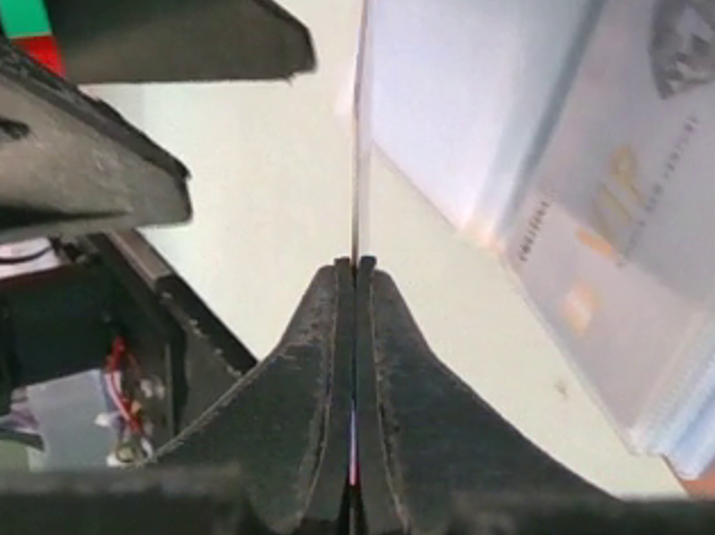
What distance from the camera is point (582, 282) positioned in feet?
0.701

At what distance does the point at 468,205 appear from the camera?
0.243 m

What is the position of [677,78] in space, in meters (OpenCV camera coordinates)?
(0.060, -0.035, 0.179)

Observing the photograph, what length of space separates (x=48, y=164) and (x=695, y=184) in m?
0.126

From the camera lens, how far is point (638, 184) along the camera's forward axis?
19.3 cm

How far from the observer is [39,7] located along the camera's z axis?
272 mm

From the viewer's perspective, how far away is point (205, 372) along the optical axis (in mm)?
472

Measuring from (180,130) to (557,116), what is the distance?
0.879ft

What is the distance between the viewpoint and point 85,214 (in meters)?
0.201

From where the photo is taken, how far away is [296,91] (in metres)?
0.341

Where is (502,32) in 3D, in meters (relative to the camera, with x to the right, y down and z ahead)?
(0.033, -0.053, 0.216)

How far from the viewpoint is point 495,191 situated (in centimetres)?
23.5

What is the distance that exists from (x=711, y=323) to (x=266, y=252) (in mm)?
231

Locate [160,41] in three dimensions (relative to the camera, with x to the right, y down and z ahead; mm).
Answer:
(-55, -63, 268)

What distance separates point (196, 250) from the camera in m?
0.462
